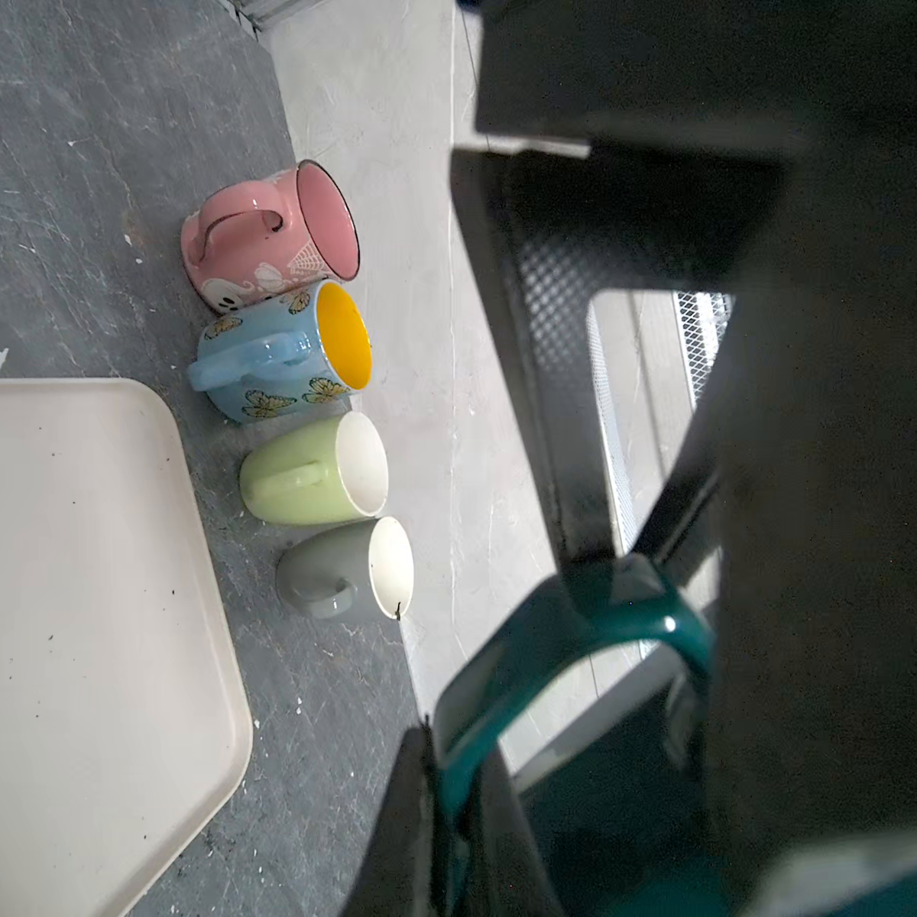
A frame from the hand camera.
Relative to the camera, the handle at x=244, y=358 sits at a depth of 33.6 centimeters.
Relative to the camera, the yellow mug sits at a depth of 38.4 centimeters.
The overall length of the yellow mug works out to 12.1 centimeters.
